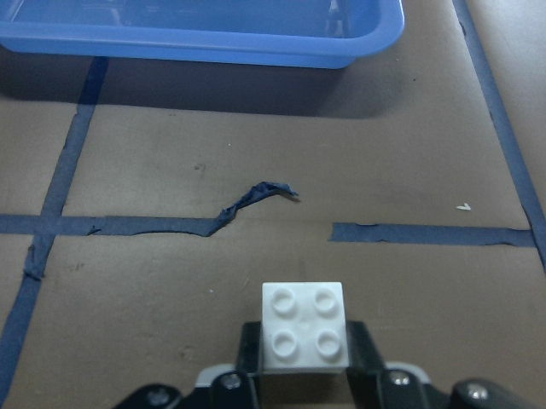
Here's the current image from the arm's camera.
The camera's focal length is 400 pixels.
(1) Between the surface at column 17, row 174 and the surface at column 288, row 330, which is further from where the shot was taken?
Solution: the surface at column 17, row 174
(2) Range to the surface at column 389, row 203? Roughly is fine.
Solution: 202 mm
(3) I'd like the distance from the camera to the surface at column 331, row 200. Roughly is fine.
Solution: 201 mm
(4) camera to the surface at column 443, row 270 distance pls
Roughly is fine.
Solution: 186 mm
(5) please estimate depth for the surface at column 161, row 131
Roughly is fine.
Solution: 218 mm
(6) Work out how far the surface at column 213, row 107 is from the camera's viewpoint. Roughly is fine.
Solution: 228 mm
